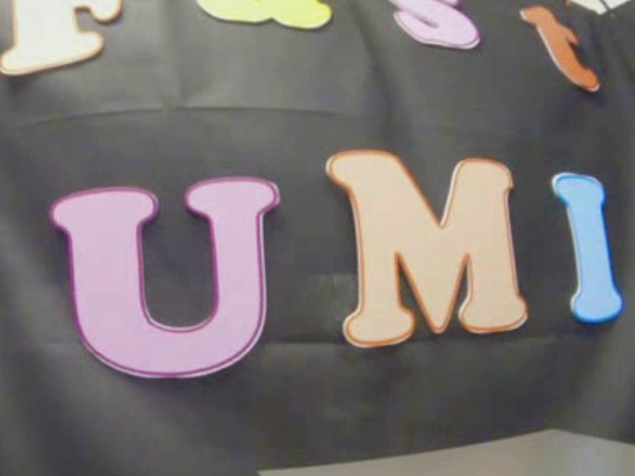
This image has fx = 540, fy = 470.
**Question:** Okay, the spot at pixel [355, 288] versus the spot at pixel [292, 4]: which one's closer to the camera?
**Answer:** Closer: the spot at pixel [355, 288]

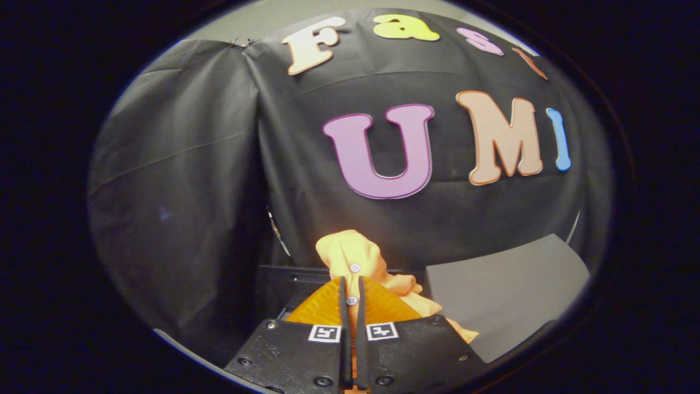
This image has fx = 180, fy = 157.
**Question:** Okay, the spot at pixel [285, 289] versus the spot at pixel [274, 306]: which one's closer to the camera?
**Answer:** Closer: the spot at pixel [285, 289]

